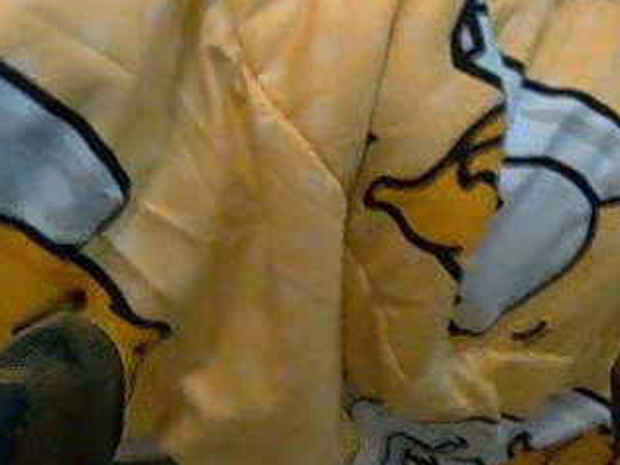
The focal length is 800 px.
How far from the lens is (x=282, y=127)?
341 millimetres

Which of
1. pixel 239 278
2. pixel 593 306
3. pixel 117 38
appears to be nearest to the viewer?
pixel 117 38

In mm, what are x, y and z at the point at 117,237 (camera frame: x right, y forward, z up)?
(-83, 344, -3)

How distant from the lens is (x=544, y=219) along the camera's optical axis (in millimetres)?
427

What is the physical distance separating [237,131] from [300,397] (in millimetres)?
141

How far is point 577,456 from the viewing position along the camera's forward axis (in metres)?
0.643

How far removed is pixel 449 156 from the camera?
35.3cm

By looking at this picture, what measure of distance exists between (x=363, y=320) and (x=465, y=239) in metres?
0.076

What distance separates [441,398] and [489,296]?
0.067 metres

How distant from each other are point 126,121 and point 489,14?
0.547 ft

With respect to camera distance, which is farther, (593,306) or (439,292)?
(593,306)

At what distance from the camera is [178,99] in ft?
1.099

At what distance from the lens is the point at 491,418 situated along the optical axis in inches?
19.94

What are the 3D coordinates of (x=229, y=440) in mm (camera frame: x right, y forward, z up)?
(-44, 424, -112)

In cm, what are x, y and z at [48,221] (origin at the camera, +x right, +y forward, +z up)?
(-10.8, 33.0, 0.4)

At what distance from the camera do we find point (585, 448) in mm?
637

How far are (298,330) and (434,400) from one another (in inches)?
4.64

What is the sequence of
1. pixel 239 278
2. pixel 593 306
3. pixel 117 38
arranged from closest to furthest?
pixel 117 38, pixel 239 278, pixel 593 306

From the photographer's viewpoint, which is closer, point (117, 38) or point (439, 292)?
point (117, 38)

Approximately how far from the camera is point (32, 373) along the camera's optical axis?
0.080m

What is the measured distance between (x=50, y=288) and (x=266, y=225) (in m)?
0.098

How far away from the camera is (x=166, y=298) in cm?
36.6

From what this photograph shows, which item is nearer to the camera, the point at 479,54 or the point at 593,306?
the point at 479,54
